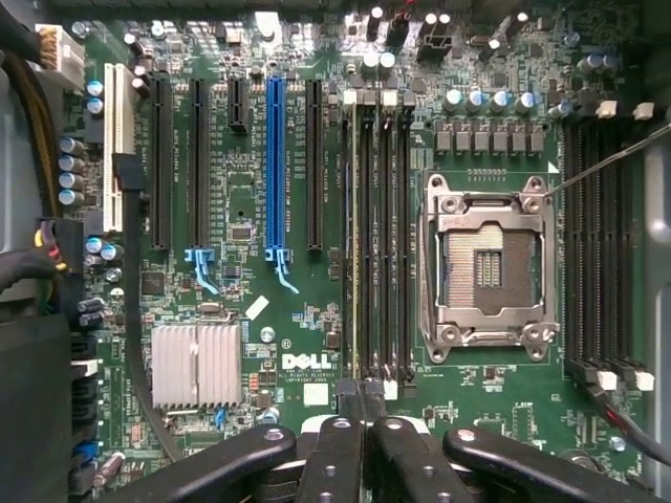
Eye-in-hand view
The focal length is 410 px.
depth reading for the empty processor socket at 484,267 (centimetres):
22.7
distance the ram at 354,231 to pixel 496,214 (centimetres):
8.0
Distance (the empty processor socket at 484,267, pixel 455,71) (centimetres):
11.1
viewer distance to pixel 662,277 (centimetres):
22.2
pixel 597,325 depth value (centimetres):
22.7
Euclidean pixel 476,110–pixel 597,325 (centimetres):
13.7
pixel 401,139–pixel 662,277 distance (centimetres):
16.1
